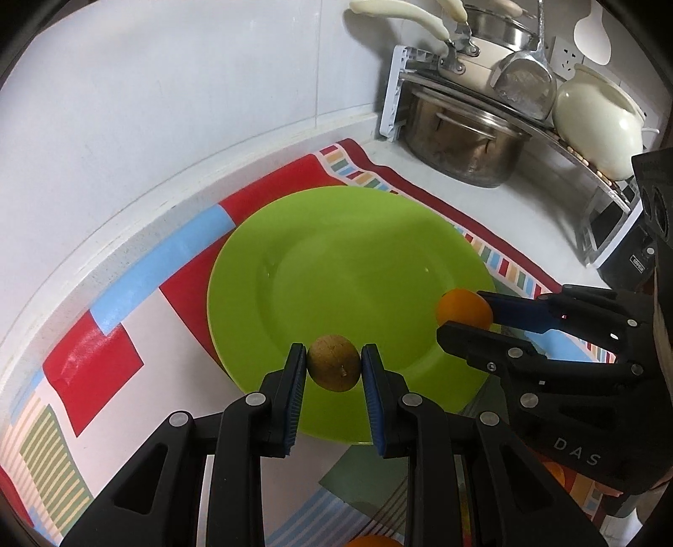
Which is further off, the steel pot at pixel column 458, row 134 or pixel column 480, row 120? the steel pot at pixel column 458, row 134
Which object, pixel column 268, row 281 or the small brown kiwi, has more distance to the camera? pixel column 268, row 281
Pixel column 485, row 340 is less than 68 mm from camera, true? no
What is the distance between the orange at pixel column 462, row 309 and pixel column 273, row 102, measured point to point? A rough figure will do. approx. 251 mm
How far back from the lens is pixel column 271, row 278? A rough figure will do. approx. 186 mm
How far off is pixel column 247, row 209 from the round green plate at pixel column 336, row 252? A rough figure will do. approx. 94 mm
